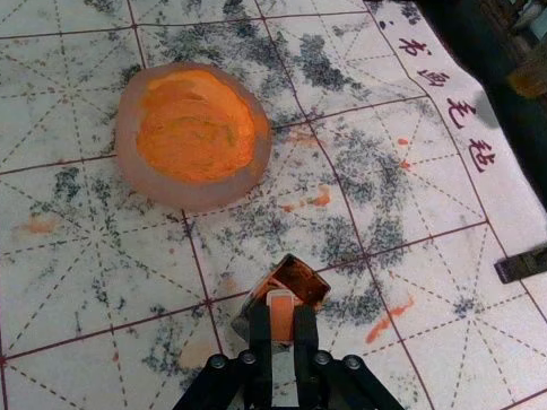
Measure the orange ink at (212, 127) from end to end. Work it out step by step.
Actual size: about 6.8 cm
Edge pixels: (140, 127), (254, 127)
Size in pixels = 254 - 140 = 114 px
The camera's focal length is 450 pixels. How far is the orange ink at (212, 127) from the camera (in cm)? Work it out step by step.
Depth = focal length * actual size / size in pixels = 450 * 6.8 / 114 = 26.8 cm
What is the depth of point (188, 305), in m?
0.232
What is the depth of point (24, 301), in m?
0.216
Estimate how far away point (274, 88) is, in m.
0.314
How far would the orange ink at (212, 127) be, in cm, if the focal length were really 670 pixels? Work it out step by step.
Depth = focal length * actual size / size in pixels = 670 * 6.8 / 114 = 40.0 cm
